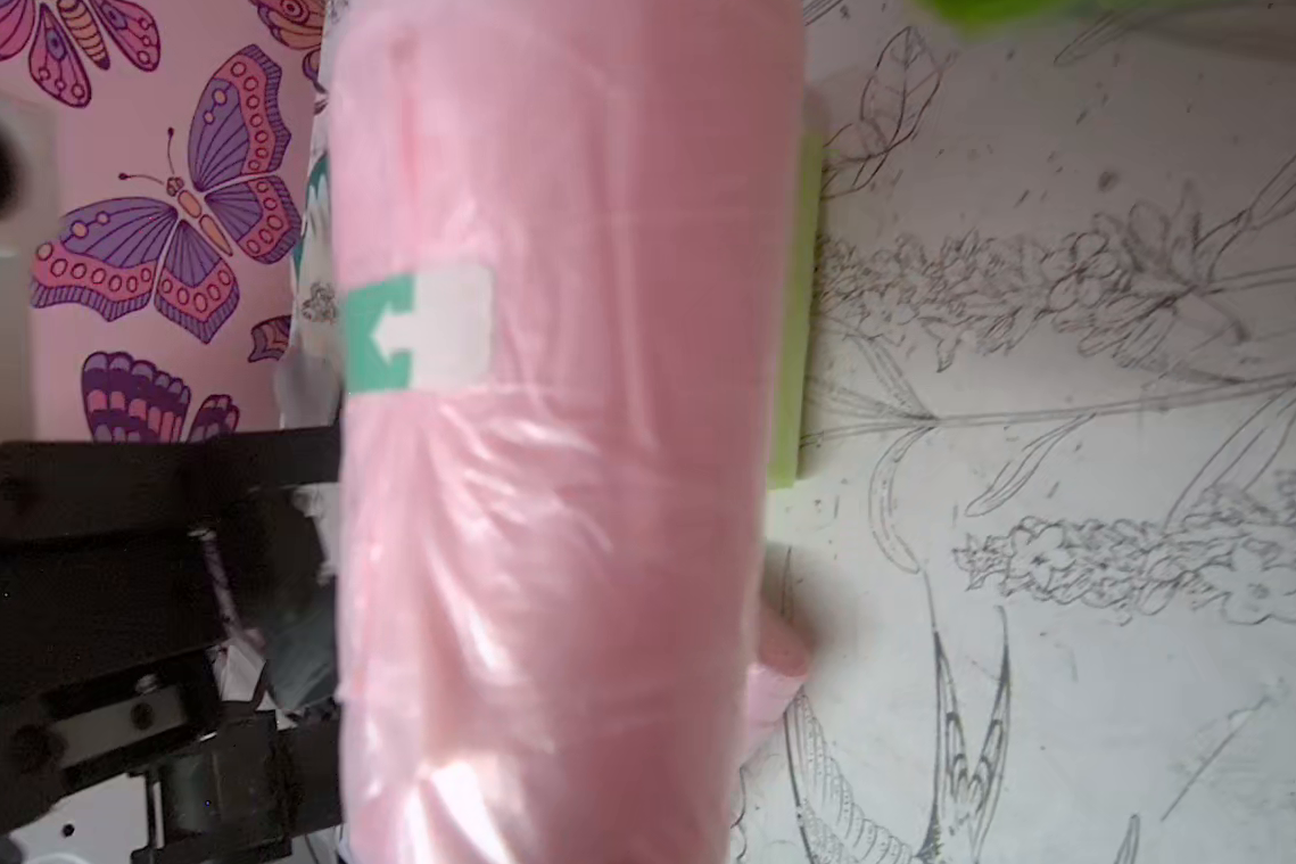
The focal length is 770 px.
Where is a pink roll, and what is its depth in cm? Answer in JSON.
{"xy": [570, 43], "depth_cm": 6.1}
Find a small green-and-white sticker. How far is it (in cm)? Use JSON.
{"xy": [419, 319], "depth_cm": 6.7}
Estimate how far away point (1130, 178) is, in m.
0.235
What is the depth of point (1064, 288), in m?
0.247
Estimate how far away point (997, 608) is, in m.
0.255
